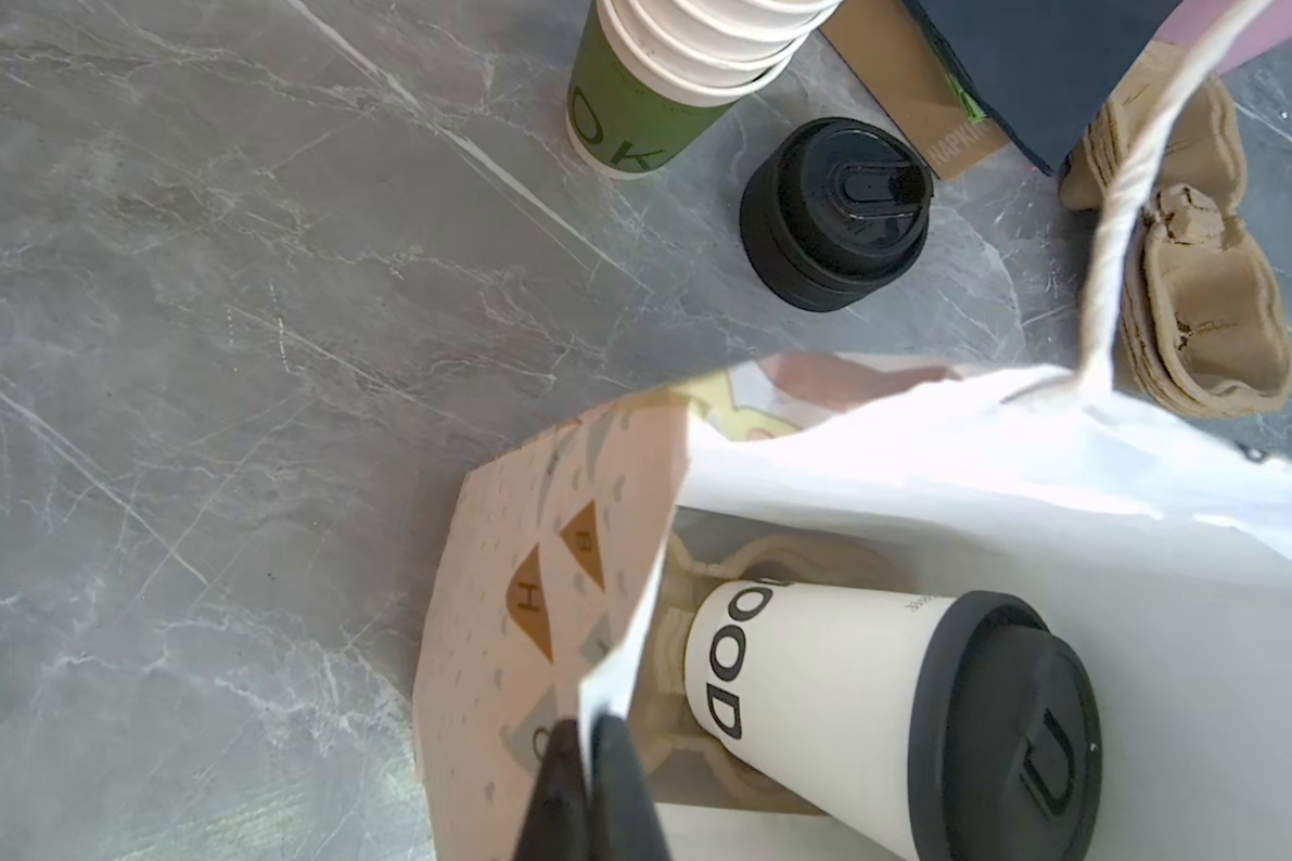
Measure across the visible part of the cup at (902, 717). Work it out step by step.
Actual size ≈ 8.6 cm
Endpoints: (836, 818), (986, 592)
Size in pixels = √((986 − 836)² + (818 − 592)²) = 271 px
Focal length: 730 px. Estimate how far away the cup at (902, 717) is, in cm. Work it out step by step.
Depth = focal length × actual size ÷ size in pixels = 730 × 8.6 ÷ 271 = 23.2 cm
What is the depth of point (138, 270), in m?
0.317
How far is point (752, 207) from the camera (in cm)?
39.3
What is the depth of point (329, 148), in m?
0.352
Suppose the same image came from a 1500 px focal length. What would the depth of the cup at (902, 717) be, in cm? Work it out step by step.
Depth = focal length × actual size ÷ size in pixels = 1500 × 8.6 ÷ 271 = 47.6 cm
